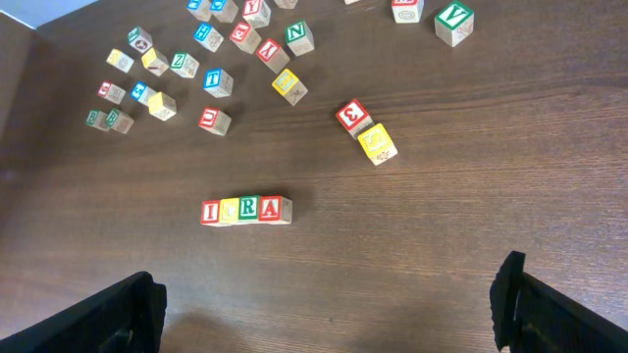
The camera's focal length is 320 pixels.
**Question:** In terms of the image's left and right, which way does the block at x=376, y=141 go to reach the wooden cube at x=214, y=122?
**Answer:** left

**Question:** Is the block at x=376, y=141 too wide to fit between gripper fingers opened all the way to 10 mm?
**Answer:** yes

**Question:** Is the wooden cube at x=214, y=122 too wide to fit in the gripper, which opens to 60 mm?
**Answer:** no

